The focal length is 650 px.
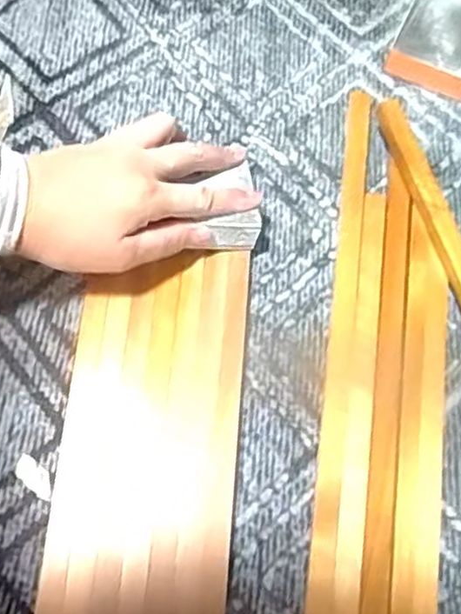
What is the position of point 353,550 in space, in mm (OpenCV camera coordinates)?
(73, 144, 377)

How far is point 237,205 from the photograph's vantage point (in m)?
0.427

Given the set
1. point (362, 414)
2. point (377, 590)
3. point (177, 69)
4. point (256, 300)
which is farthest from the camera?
point (177, 69)

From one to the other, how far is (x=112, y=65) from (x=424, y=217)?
268mm

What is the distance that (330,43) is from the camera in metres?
0.538

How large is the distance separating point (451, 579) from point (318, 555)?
0.268 feet

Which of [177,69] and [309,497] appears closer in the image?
[309,497]

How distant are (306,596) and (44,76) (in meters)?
0.415

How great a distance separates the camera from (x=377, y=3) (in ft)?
1.833

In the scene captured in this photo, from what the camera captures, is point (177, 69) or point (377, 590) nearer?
point (377, 590)

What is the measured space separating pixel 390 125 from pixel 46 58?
26.9 centimetres

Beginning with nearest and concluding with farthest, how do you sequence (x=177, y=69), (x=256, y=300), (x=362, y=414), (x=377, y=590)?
1. (x=377, y=590)
2. (x=362, y=414)
3. (x=256, y=300)
4. (x=177, y=69)

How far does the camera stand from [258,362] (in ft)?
1.421

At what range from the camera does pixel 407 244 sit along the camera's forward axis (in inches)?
17.85

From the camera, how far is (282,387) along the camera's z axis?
16.77 inches

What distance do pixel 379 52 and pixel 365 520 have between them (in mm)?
374

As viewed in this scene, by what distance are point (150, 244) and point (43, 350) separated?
103 mm

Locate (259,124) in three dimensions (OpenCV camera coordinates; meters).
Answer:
(0.023, -0.141, 0.506)

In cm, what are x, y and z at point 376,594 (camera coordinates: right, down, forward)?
(8.3, 16.5, 36.3)

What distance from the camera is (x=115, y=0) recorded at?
53.7cm

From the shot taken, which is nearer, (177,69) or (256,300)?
(256,300)

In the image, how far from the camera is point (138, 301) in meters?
0.436

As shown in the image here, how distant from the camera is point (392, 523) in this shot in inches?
15.01
